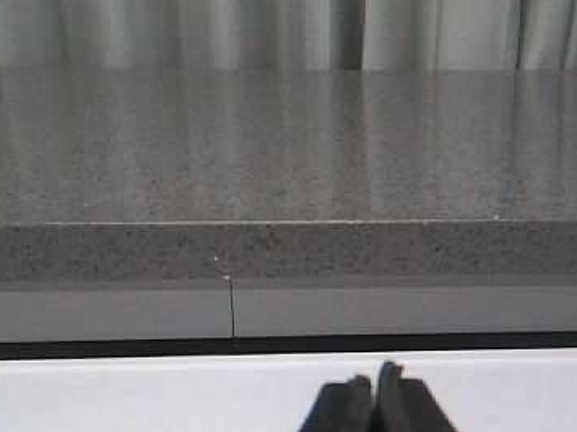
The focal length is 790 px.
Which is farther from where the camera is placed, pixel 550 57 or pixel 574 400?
pixel 550 57

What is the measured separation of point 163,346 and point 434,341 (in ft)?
0.610

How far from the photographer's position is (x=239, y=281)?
0.526m

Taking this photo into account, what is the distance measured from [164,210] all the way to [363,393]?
43.3cm

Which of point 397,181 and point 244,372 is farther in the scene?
point 397,181

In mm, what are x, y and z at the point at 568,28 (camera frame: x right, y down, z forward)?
(388, -261, 1089)

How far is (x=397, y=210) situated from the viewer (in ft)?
1.722

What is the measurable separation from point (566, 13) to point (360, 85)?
32.2cm

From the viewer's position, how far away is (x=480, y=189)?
568 mm

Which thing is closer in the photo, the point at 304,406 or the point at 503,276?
the point at 304,406

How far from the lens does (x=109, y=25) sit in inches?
44.34

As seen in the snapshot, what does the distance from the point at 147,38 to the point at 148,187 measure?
1.999ft

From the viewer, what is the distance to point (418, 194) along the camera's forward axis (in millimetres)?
559

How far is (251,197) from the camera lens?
0.561m

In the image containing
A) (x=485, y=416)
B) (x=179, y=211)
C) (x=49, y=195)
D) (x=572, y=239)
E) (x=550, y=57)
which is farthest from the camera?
(x=550, y=57)

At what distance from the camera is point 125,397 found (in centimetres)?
49.9

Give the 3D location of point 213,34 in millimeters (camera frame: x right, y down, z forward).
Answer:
(-101, -249, 1131)

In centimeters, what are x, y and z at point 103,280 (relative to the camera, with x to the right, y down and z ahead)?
(-11.8, 4.2, 52.9)

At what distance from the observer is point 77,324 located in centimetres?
54.6

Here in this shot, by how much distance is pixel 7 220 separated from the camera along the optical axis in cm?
52.7

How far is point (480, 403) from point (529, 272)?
95 mm

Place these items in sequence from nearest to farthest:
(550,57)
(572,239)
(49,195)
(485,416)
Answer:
(485,416) → (572,239) → (49,195) → (550,57)

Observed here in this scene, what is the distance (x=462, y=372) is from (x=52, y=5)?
871 mm
